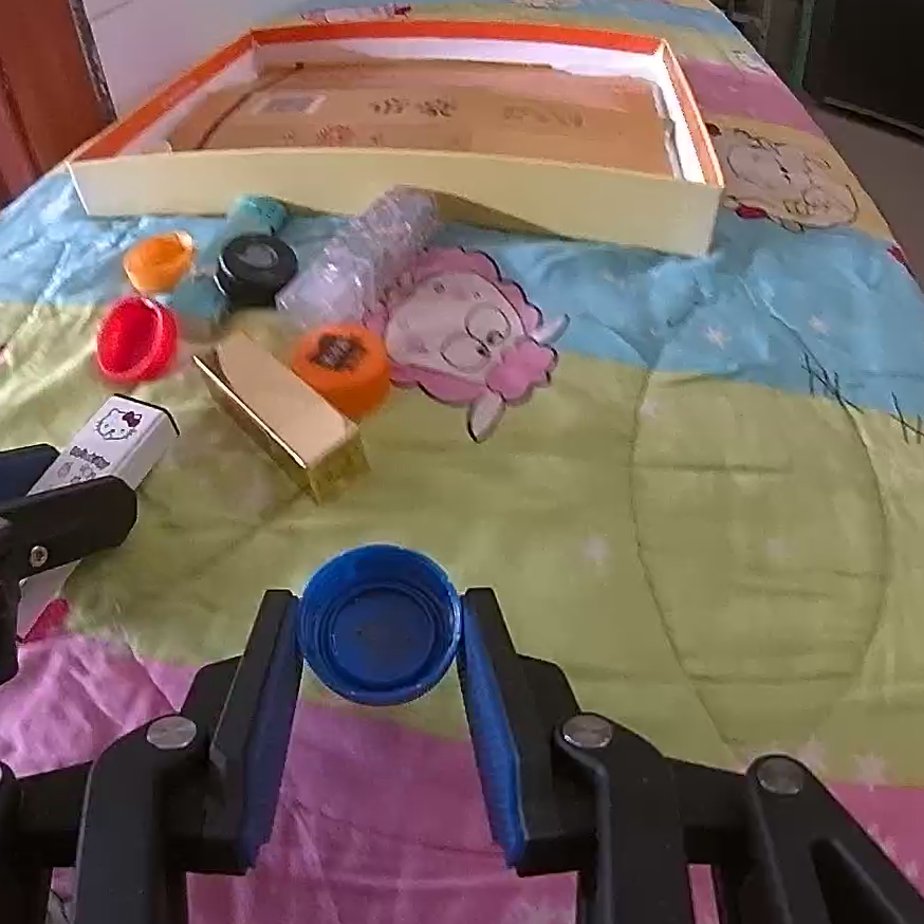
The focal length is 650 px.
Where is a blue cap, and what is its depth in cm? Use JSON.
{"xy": [380, 610], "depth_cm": 11.8}
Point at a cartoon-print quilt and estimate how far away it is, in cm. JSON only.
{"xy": [720, 482], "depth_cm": 16.5}
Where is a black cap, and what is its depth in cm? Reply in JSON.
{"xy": [257, 262], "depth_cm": 22.7}
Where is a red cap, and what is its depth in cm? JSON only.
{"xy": [139, 334], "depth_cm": 21.8}
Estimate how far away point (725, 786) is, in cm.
6.7
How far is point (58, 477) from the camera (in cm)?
16.7
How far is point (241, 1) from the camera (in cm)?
55.4
